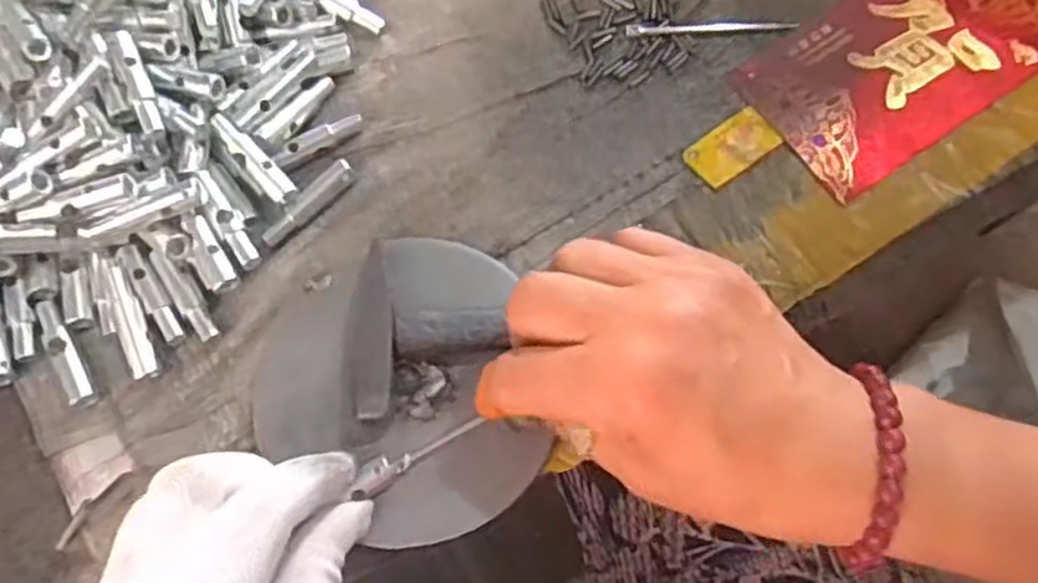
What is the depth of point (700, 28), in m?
0.41
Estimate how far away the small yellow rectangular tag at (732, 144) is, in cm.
38.9
